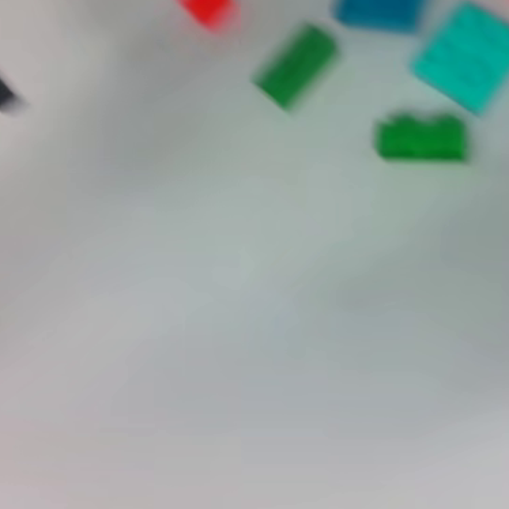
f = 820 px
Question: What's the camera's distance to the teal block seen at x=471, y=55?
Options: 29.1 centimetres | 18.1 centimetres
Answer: 29.1 centimetres

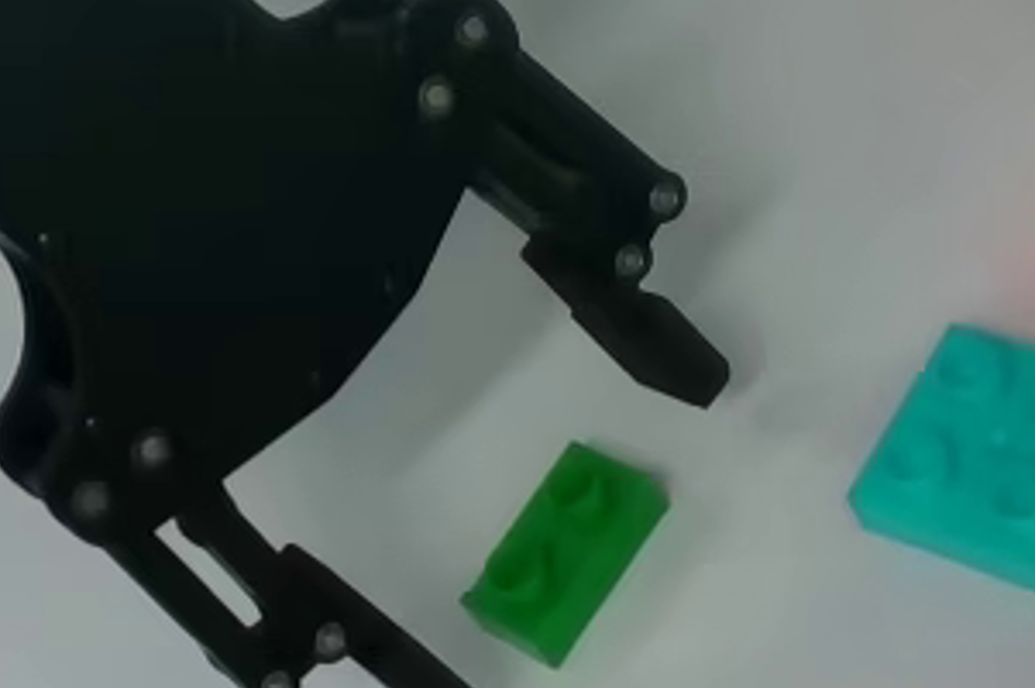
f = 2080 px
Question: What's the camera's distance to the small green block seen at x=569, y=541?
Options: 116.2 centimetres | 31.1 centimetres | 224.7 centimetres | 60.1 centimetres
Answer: 31.1 centimetres

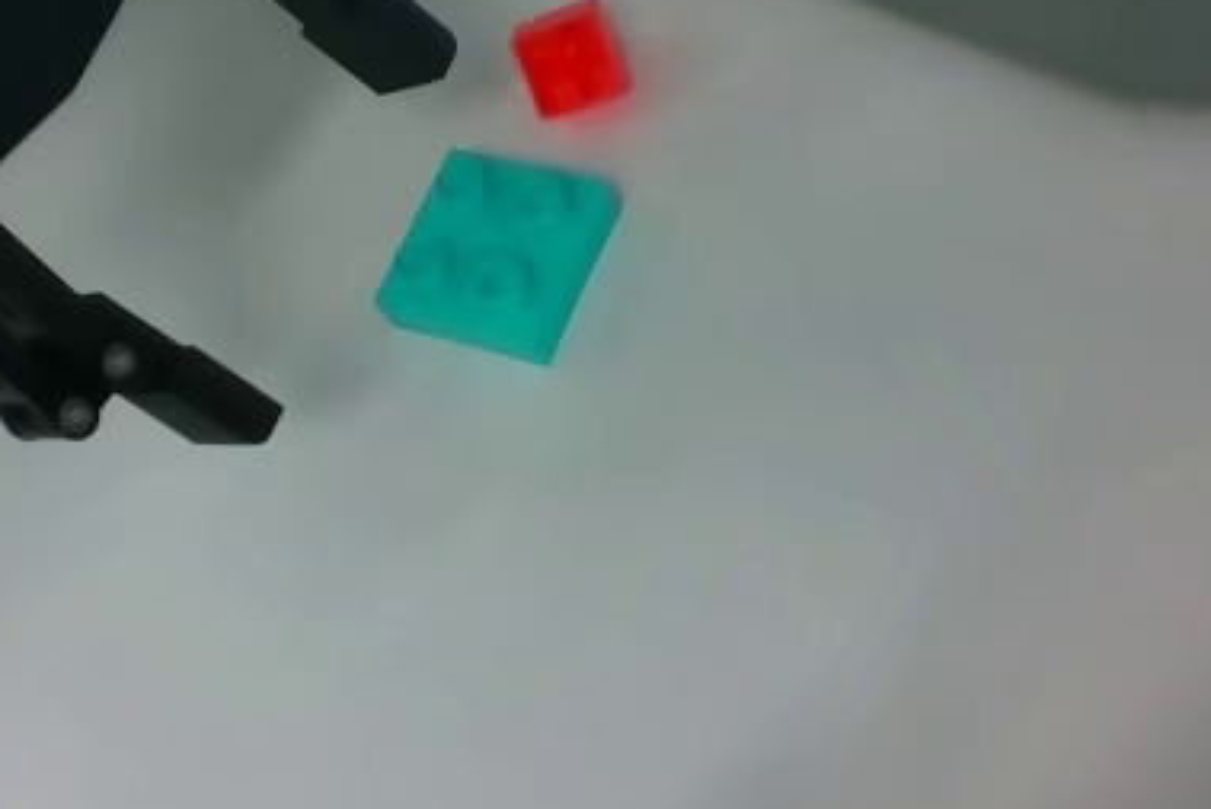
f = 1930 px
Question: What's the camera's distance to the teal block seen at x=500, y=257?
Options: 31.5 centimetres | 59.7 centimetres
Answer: 31.5 centimetres

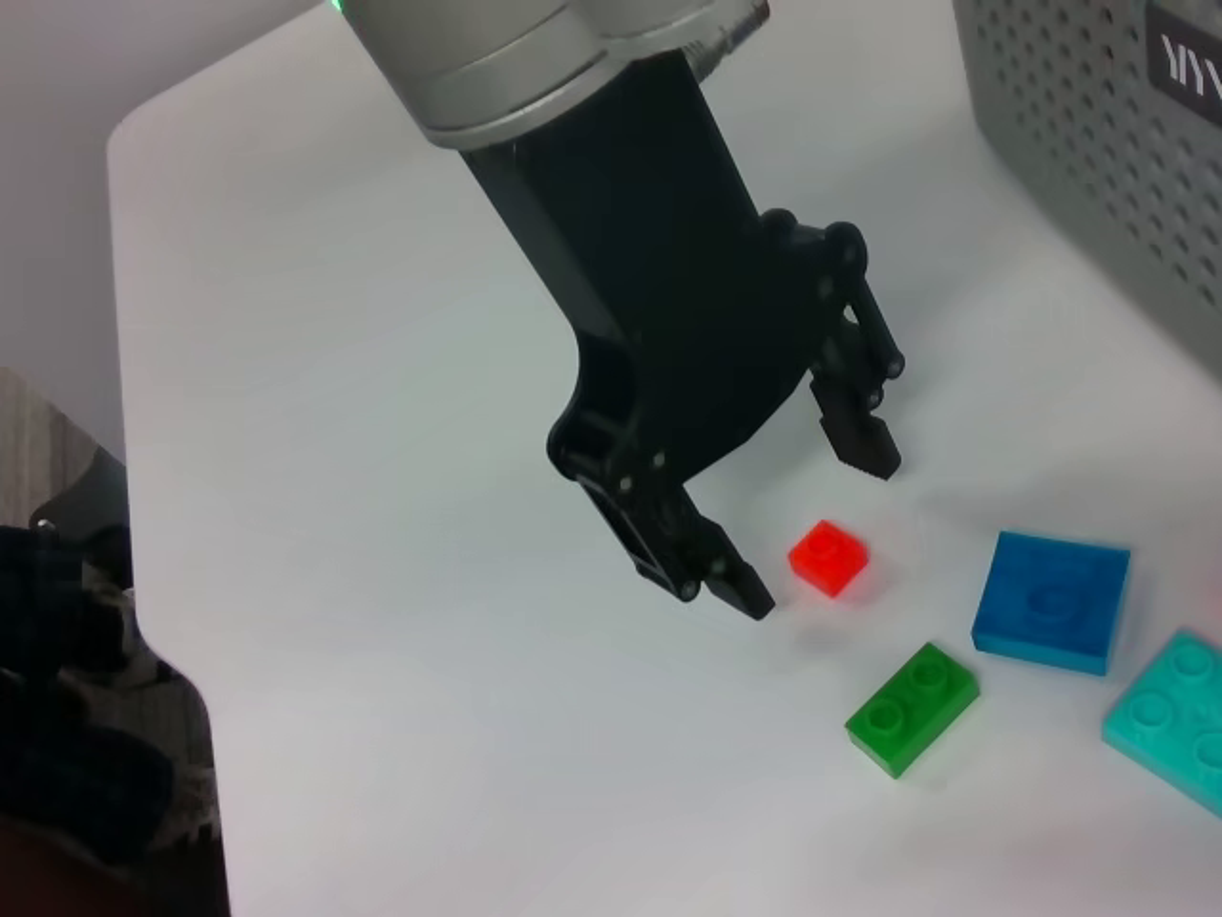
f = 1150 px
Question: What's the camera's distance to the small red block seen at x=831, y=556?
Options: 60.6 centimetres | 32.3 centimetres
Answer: 32.3 centimetres

